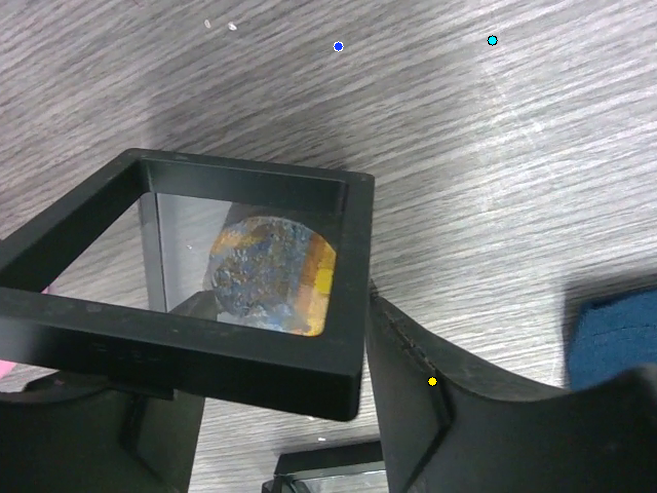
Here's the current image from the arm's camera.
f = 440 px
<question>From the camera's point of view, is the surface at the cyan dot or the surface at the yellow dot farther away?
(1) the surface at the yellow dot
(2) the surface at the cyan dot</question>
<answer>(2) the surface at the cyan dot</answer>
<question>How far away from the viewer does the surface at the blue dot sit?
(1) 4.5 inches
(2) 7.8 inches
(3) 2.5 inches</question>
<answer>(1) 4.5 inches</answer>
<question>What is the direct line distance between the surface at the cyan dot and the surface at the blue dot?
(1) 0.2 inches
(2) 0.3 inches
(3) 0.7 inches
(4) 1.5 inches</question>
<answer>(4) 1.5 inches</answer>
